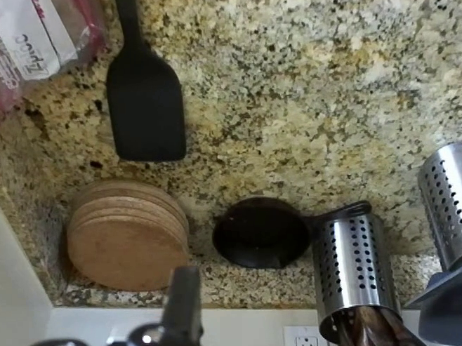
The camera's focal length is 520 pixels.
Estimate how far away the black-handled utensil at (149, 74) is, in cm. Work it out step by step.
Real span ≈ 8.4 cm
Edge pixels: (106, 80), (174, 72)
Span in pixels = √((174 − 106)² + (80 − 72)²) = 68 px
Distance = focal length × real span / span in pixels = 520 × 8.4 / 68 = 64.2 cm
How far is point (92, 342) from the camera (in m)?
0.84
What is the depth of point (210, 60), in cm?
61.4
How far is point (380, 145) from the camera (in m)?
0.71
